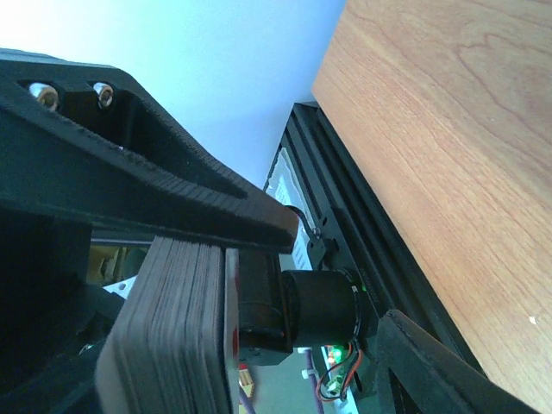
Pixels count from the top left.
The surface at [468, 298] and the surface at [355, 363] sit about 0.118 metres from each other.
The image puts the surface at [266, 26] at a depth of 0.407 metres.
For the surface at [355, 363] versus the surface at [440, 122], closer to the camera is the surface at [440, 122].
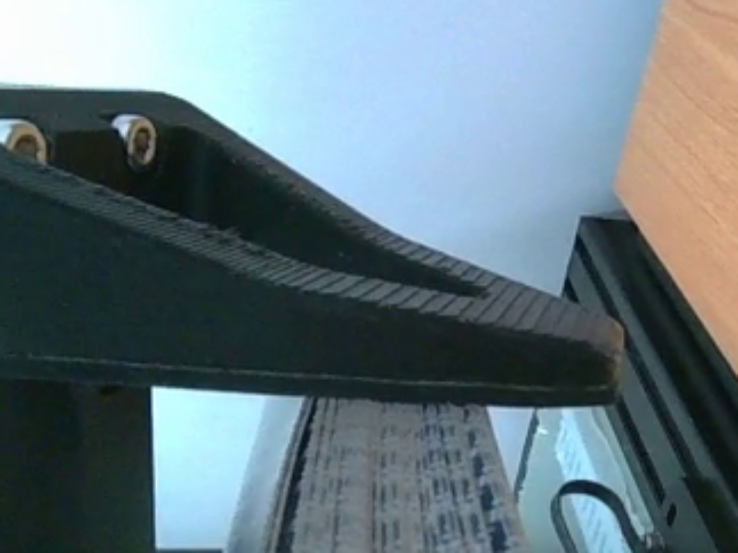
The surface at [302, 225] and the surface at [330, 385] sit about 0.034 metres from each other.
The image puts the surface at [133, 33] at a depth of 0.453 metres.
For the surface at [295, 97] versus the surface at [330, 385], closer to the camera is the surface at [330, 385].
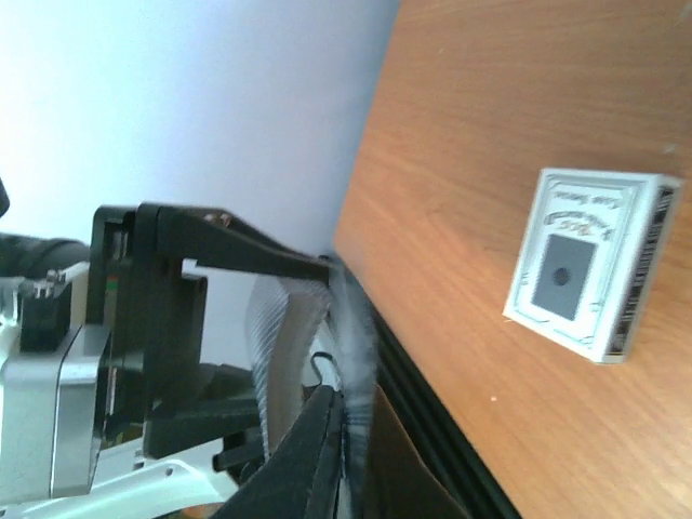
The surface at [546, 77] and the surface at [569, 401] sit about 0.196 metres from each other.
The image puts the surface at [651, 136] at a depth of 0.202 metres.
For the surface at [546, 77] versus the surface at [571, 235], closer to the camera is the surface at [571, 235].
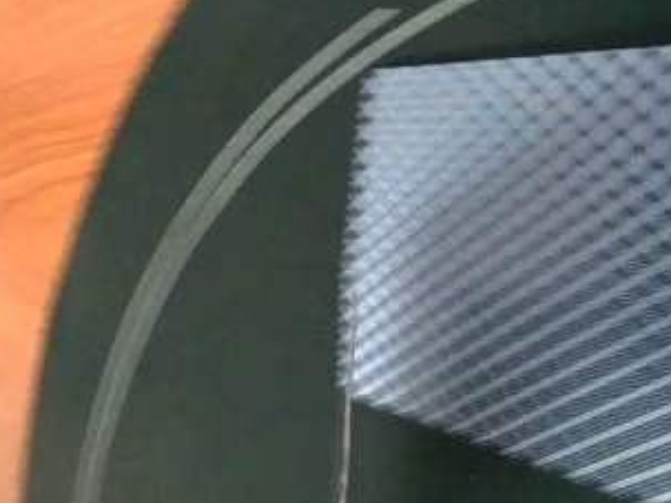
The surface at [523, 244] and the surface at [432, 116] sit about 0.030 metres from each other.
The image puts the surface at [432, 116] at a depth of 0.152 metres.
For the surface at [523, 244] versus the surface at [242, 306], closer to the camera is the surface at [523, 244].
